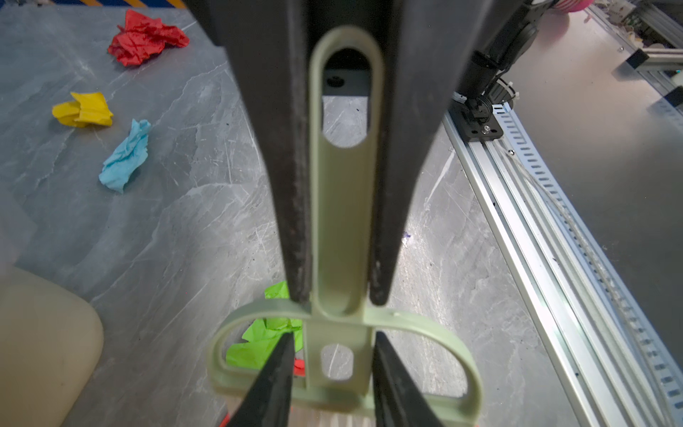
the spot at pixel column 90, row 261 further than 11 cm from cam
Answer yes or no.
Yes.
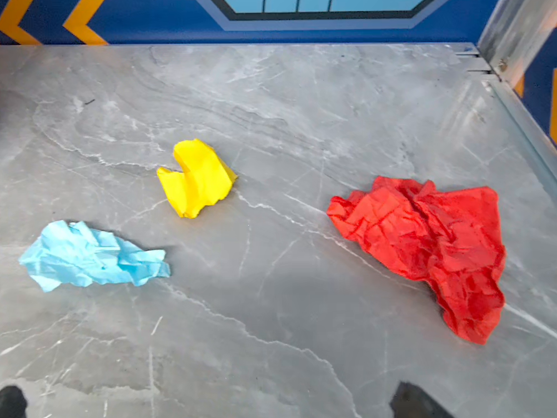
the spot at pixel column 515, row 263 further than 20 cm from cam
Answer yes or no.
Yes.
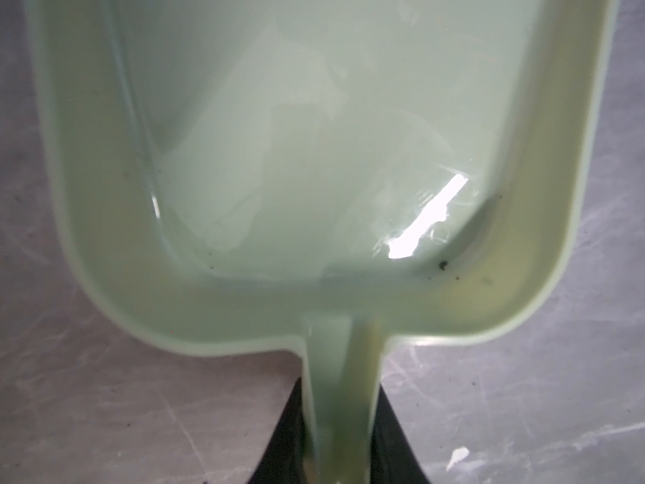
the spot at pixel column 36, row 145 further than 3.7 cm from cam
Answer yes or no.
Yes.
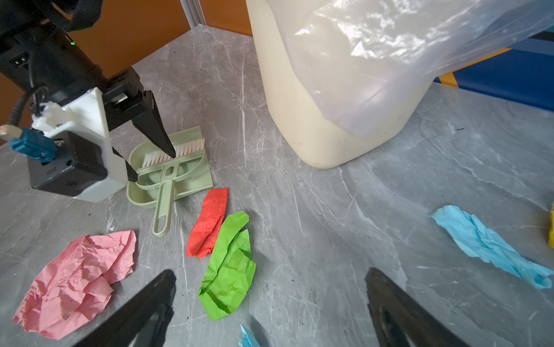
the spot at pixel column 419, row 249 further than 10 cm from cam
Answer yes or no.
Yes.
